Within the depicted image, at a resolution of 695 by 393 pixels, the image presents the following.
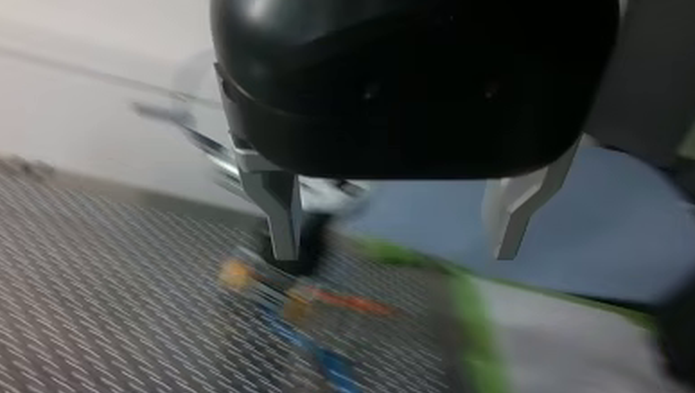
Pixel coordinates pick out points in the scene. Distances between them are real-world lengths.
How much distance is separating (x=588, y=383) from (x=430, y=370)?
0.641 feet

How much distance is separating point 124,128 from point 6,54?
0.927 feet

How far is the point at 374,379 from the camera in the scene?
0.47m

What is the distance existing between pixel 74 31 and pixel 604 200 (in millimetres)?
1197

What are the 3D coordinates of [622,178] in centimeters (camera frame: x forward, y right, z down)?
(108.4, 54.6, -3.5)

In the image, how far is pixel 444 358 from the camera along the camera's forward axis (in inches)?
20.84

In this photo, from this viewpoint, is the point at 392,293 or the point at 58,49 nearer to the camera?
the point at 392,293

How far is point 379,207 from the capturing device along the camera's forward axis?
891 mm

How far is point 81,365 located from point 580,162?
3.325 feet

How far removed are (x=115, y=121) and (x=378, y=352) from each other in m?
0.83

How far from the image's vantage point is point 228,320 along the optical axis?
494 millimetres

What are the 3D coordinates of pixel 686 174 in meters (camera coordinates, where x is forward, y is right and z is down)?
(1.079, 0.672, -0.042)

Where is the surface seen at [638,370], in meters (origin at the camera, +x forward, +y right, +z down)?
(0.644, 0.349, 0.209)

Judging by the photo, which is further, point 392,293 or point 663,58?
point 663,58

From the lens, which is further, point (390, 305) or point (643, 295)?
point (643, 295)

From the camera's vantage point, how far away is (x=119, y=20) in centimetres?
128.1

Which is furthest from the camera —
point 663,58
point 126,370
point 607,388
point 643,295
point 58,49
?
point 58,49

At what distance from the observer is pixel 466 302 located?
0.66m

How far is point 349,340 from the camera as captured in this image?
51.4cm

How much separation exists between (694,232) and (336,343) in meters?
0.77

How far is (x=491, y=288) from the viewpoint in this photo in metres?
0.72

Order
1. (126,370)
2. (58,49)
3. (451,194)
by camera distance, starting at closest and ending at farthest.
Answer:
(126,370), (451,194), (58,49)

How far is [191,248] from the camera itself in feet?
1.97
